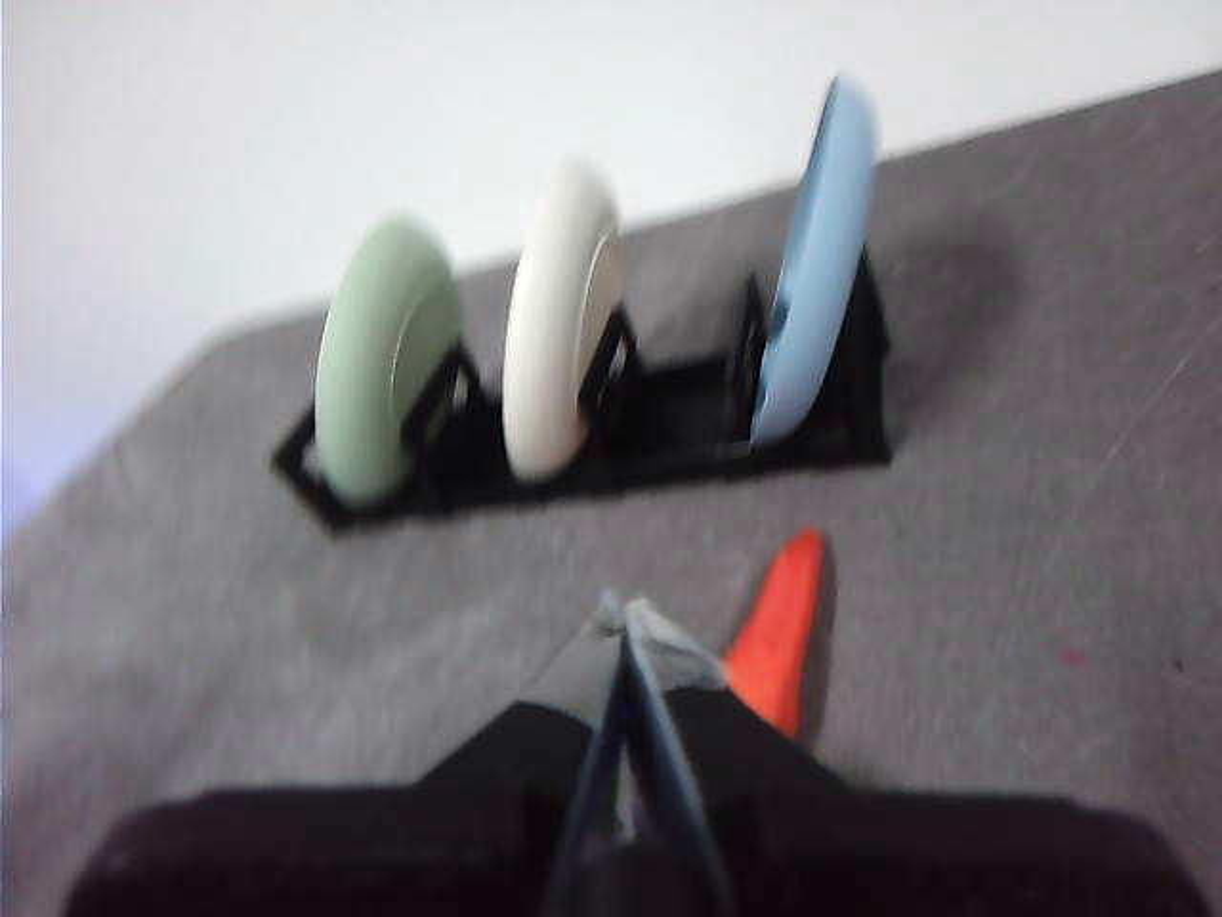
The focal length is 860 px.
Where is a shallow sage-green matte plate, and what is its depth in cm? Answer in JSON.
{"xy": [392, 319], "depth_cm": 49.5}
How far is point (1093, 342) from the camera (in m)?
0.48
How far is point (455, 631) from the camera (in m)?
0.50
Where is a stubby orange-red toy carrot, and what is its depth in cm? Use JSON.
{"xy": [766, 658], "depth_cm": 37.3}
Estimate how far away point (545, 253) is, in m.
0.43
